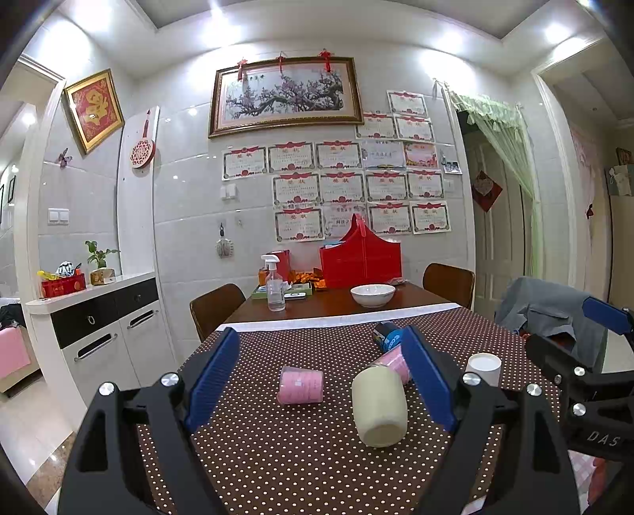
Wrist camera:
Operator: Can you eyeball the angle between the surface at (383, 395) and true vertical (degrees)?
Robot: 80
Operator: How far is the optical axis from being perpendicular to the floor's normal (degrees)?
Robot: 6
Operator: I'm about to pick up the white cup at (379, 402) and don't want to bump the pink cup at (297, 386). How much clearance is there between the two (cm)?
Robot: 5.6
